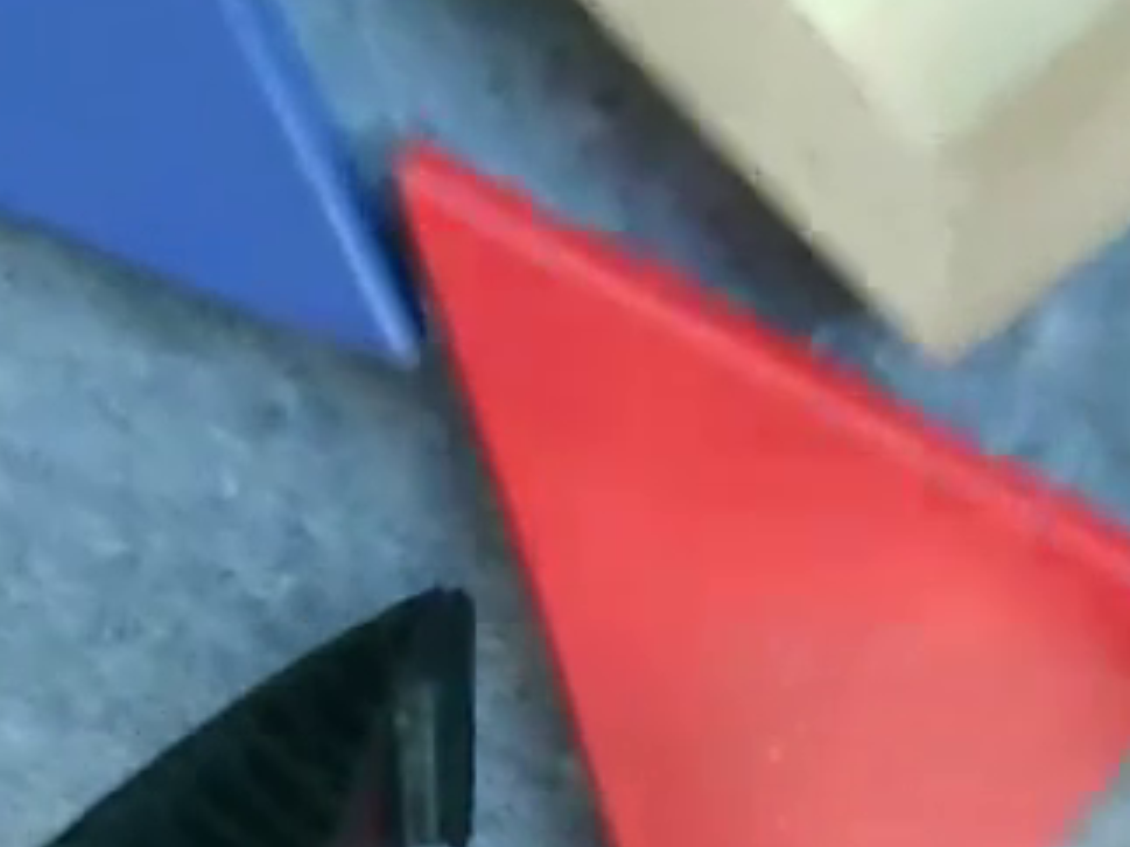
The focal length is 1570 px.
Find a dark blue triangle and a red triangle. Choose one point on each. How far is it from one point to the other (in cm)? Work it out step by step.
Dark blue triangle: at (15, 8), depth ≈ 9.7 cm
Red triangle: at (862, 659), depth ≈ 11.2 cm
Offset across the image ≈ 6.9 cm
Depth offset = 11.2 - 9.7 = 1.5 cm
Distance = √(offset across the image² + depth offset²) = √(6.9² + 1.5²) = 7.1 cm
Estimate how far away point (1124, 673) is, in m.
0.112
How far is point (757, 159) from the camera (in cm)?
10.1
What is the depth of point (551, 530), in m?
0.109
